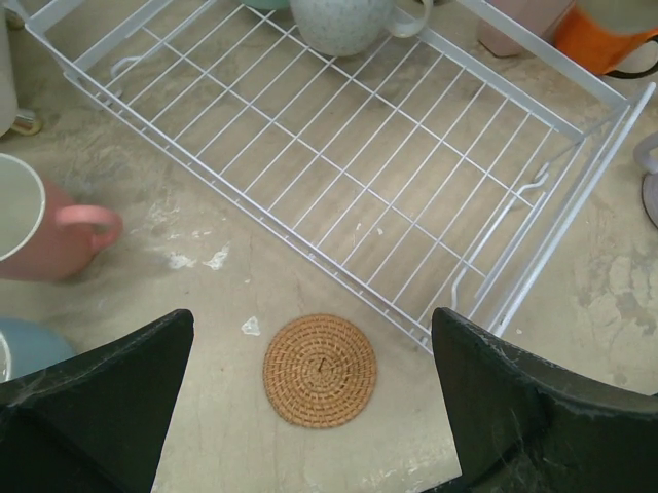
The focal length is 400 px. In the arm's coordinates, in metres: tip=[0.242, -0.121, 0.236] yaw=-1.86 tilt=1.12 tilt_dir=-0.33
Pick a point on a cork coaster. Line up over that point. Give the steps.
Cork coaster: pixel (321, 364)
Spot straight below the gripper: (303, 346)
Error right in the image ≈ 0.016 m
Error up in the image ≈ -0.014 m
Image right, in the arm's axes = (cos(yaw), sin(yaw)) = (cos(-1.86), sin(-1.86)) = (-0.285, -0.958)
Image up, in the arm's axes = (-sin(yaw), cos(yaw)) = (0.958, -0.285)
Move = error right × image right + error up × image up = 0.016 × (-0.285, -0.958) + (-0.014) × (0.958, -0.285) = (-0.018, -0.011) m
Goal = tip + move = (0.242, -0.121) + (-0.018, -0.011) = (0.224, -0.132) m
Length of the move = √((-0.018)² + (-0.011)²) = 0.021 m
Lined up before moving (within 0.02 m)? 0.021 ≥ 0.02, so no
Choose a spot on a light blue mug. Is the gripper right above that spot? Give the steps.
Light blue mug: pixel (31, 348)
Spot straight below the gripper: (303, 346)
Error right in the image ≈ -0.185 m
Error up in the image ≈ -0.005 m
Image right, in the arm's axes = (cos(yaw), sin(yaw)) = (cos(-1.86), sin(-1.86)) = (-0.285, -0.958)
Image up, in the arm's axes = (-sin(yaw), cos(yaw)) = (0.958, -0.285)
Move = error right × image right + error up × image up = -0.185 × (-0.285, -0.958) + (-0.005) × (0.958, -0.285) = (0.048, 0.179) m
Goal = tip + move = (0.242, -0.121) + (0.048, 0.179) = (0.290, 0.058) m
Length of the move = √(0.048² + 0.179²) = 0.185 m
Lined up (within 0.02 m)? 0.185 ≥ 0.02, so no
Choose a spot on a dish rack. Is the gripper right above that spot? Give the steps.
Dish rack: pixel (428, 184)
Spot straight below the gripper: (303, 346)
Error right in the image ≈ 0.124 m
Error up in the image ≈ 0.162 m
Image right, in the arm's axes = (cos(yaw), sin(yaw)) = (cos(-1.86), sin(-1.86)) = (-0.285, -0.958)
Image up, in the arm's axes = (-sin(yaw), cos(yaw)) = (0.958, -0.285)
Move = error right × image right + error up × image up = 0.124 × (-0.285, -0.958) + 0.162 × (0.958, -0.285) = (0.120, -0.165) m
Goal = tip + move = (0.242, -0.121) + (0.120, -0.165) = (0.362, -0.286) m
Length of the move = √(0.120² + (-0.165)²) = 0.204 m
Lined up (within 0.02 m)? 0.204 ≥ 0.02, so no
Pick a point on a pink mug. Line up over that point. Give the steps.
Pink mug: pixel (48, 238)
Spot straight below the gripper: (303, 346)
Error right in the image ≈ -0.180 m
Error up in the image ≈ 0.069 m
Image right, in the arm's axes = (cos(yaw), sin(yaw)) = (cos(-1.86), sin(-1.86)) = (-0.285, -0.958)
Image up, in the arm's axes = (-sin(yaw), cos(yaw)) = (0.958, -0.285)
Move = error right × image right + error up × image up = -0.180 × (-0.285, -0.958) + 0.069 × (0.958, -0.285) = (0.117, 0.153) m
Goal = tip + move = (0.242, -0.121) + (0.117, 0.153) = (0.359, 0.032) m
Length of the move = √(0.117² + 0.153²) = 0.193 m
Lined up before moving (within 0.02 m)? 0.193 ≥ 0.02, so no
